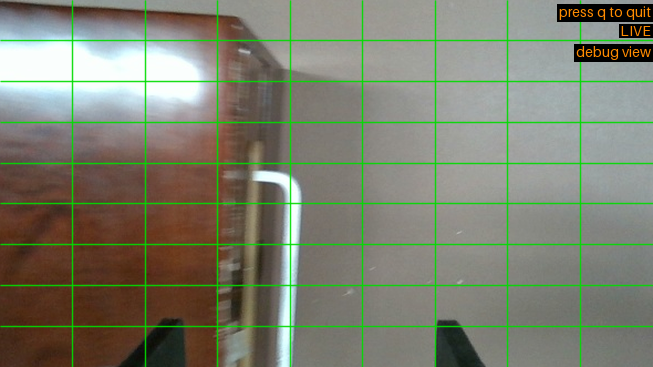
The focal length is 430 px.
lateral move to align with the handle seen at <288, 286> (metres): left by 0.026
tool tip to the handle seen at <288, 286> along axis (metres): 0.150
